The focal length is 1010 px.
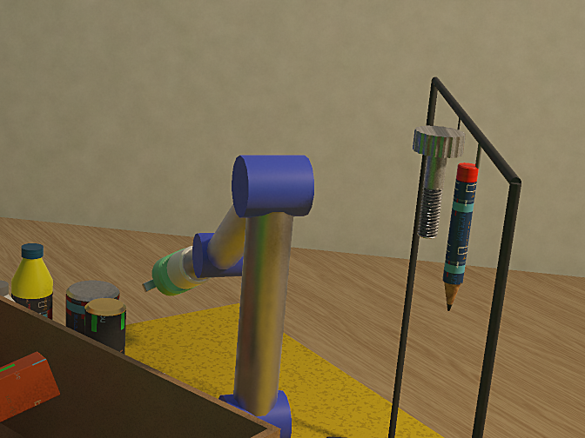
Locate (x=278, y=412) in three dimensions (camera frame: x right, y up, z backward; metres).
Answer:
(-0.015, -0.204, -1.058)

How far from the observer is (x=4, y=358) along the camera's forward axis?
4.035ft

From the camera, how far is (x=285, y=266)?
1.009 metres

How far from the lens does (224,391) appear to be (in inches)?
54.92

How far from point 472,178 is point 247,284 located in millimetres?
271

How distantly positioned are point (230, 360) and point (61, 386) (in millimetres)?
368

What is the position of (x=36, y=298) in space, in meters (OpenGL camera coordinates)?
(-0.356, -0.111, -1.403)

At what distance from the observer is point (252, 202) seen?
96.2 cm

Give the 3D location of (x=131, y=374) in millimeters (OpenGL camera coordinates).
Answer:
(-173, -167, -1083)

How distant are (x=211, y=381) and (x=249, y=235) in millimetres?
478

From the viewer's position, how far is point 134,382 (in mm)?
1082

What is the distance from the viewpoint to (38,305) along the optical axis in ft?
4.618

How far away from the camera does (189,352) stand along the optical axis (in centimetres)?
150.5

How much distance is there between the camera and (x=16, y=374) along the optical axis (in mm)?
1008

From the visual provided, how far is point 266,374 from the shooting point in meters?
1.037

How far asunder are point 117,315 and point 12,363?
0.265m

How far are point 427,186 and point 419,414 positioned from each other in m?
1.948

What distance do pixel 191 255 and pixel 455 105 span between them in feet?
1.815
